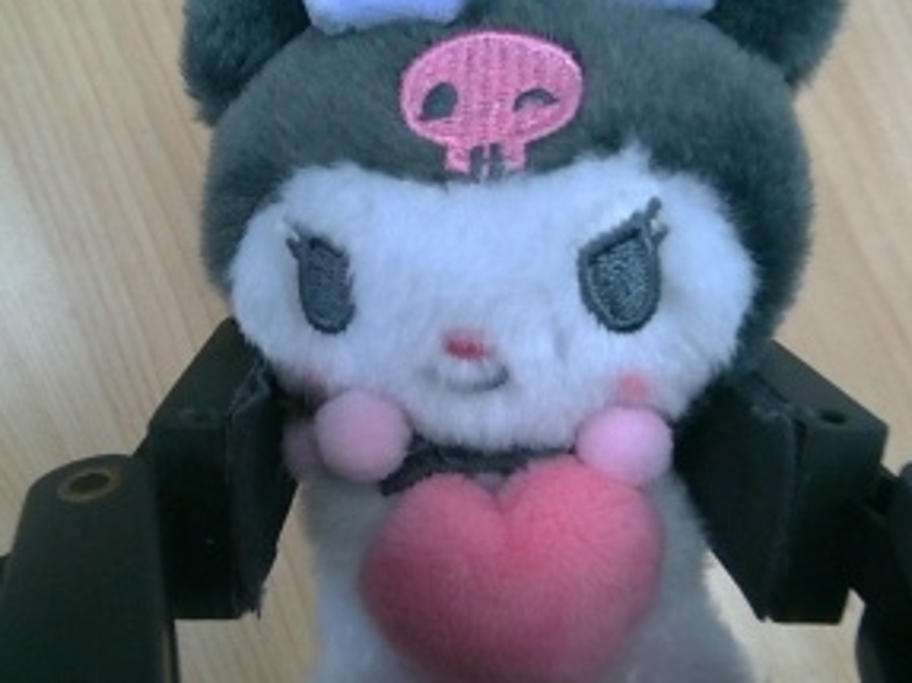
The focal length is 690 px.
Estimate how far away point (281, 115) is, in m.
0.071
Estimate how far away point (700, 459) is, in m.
0.085
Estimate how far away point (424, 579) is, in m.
0.070
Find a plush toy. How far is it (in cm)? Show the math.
Position in the image: (506, 192)
Edges: (233, 311), (780, 311)
Apparent size = 780 - 233 = 547 px
Actual size: about 6.0 cm
Distance from the camera = focal length * actual size / apparent size = 690 * 6.0 / 547 = 7.6 cm
